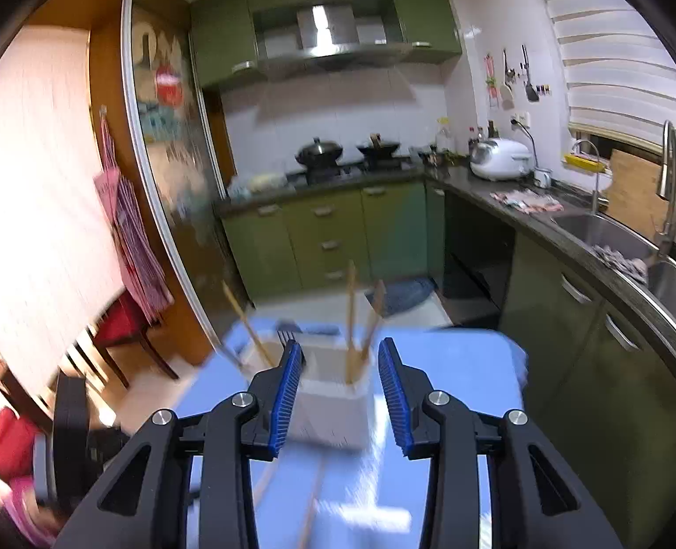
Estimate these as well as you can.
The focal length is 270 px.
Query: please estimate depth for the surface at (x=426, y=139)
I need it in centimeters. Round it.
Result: 189cm
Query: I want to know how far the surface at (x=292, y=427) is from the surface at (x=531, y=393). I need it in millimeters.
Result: 871mm
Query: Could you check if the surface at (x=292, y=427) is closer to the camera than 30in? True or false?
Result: true
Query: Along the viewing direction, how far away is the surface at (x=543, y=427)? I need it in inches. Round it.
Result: 24in
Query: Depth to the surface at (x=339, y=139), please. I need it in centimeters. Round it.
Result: 187cm
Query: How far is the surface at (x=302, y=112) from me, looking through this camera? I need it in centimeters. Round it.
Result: 176cm
